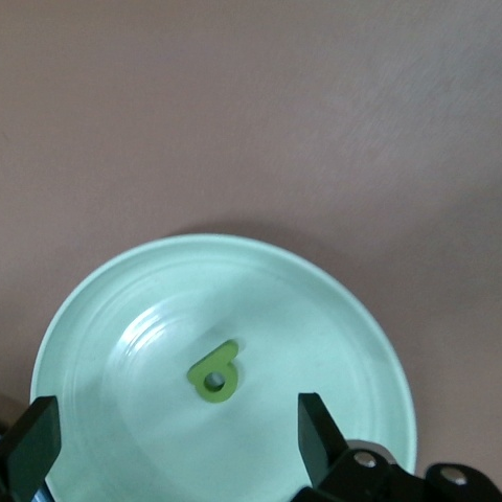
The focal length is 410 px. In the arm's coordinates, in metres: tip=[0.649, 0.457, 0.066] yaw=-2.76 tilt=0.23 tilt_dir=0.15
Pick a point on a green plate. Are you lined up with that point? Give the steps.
Green plate: pixel (178, 358)
Where the gripper would land: (208, 357)
Error right in the image ≈ -0.019 m
Error up in the image ≈ -0.004 m
Image right, in the arm's axes = (cos(yaw), sin(yaw)) = (cos(-2.76), sin(-2.76)) = (-0.928, -0.372)
Image up, in the arm's axes = (-sin(yaw), cos(yaw)) = (0.372, -0.928)
Move = error right × image right + error up × image up = -0.019 × (-0.928, -0.372) + (-0.004) × (0.372, -0.928) = (0.016, 0.011) m
New position = tip + move = (0.649, 0.457) + (0.016, 0.011) = (0.665, 0.468) m
Distance to move = √(0.016² + 0.011²) = 0.019 m
Lined up (within 0.02 m)? 0.019 < 0.02, so yes
